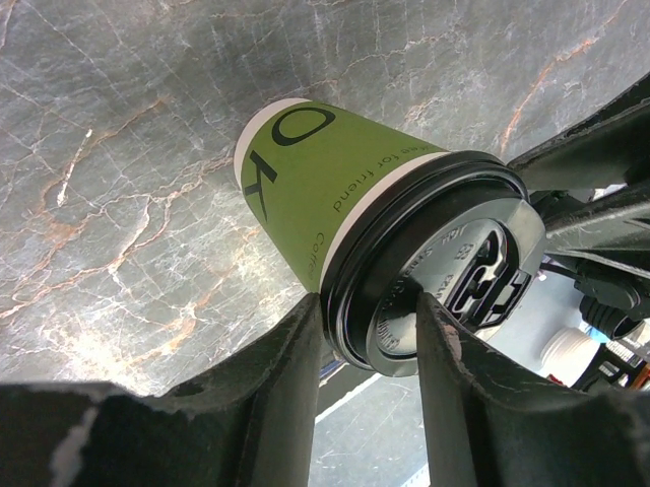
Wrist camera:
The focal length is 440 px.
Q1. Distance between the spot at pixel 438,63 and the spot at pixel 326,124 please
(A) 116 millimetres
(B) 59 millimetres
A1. A

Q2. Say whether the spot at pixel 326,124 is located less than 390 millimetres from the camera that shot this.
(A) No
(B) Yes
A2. B

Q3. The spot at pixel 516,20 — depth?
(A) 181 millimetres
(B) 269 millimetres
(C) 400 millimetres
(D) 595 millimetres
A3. B

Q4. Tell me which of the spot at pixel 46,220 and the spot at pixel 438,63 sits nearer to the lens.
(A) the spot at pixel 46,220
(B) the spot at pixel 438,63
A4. A

